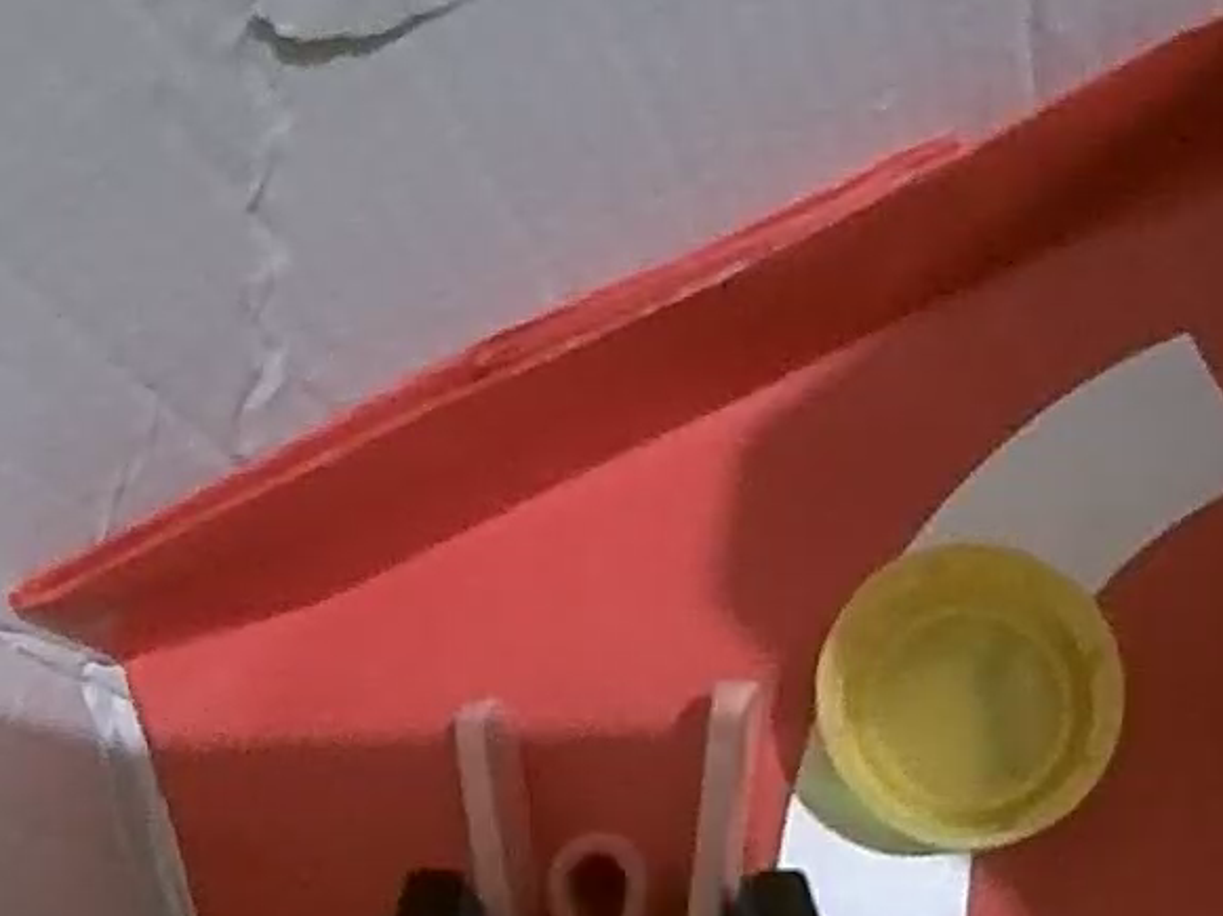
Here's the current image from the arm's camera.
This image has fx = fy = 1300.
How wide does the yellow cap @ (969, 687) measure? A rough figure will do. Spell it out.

Three centimetres

